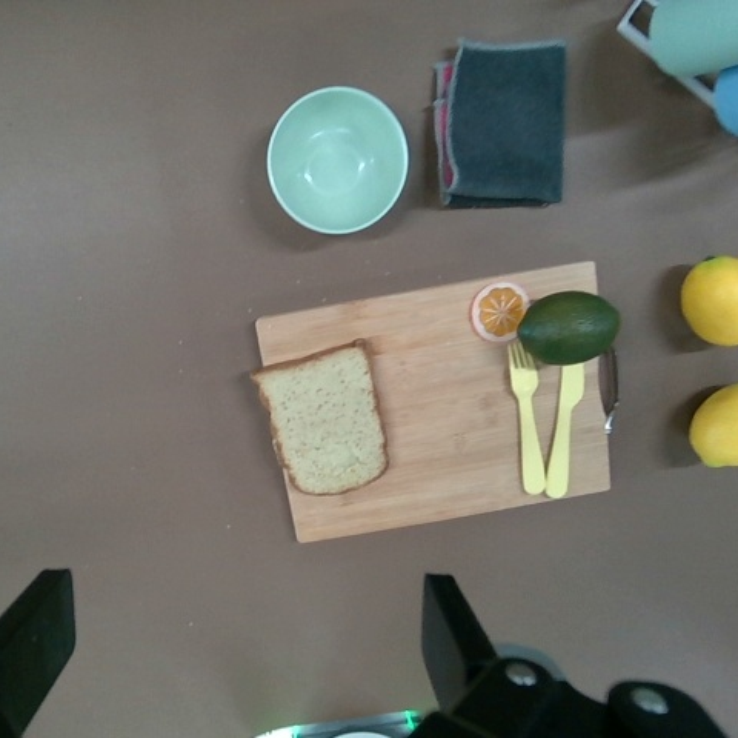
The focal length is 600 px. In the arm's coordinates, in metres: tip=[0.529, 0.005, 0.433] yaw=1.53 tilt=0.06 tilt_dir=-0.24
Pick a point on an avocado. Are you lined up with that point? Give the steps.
Avocado: pixel (571, 326)
Where the gripper would land: (282, 355)
Error right in the picture ≈ 0.253 m
Error up in the picture ≈ 0.031 m
Picture right, in the arm's axes = (cos(yaw), sin(yaw)) = (cos(1.53), sin(1.53)) = (0.041, 0.999)
Picture up, in the arm's axes = (-sin(yaw), cos(yaw)) = (-0.999, 0.041)
Move = error right · picture right + error up · picture up = 0.253 · (0.041, 0.999) + 0.031 · (-0.999, 0.041) = (-0.021, 0.254) m
Goal = tip + move = (0.529, 0.005) + (-0.021, 0.254) = (0.508, 0.259) m
Length of the move = √((-0.021)² + 0.254²) = 0.255 m
Lined up (within 0.02 m)? 0.255 ≥ 0.02, so no
